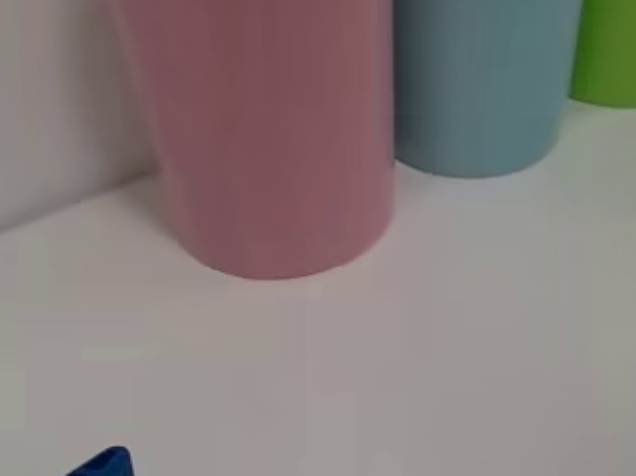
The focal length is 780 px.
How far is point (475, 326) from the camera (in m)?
0.462
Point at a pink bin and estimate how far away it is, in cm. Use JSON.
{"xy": [253, 14], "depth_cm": 37.6}
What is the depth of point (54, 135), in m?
0.518
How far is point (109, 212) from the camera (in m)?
0.544
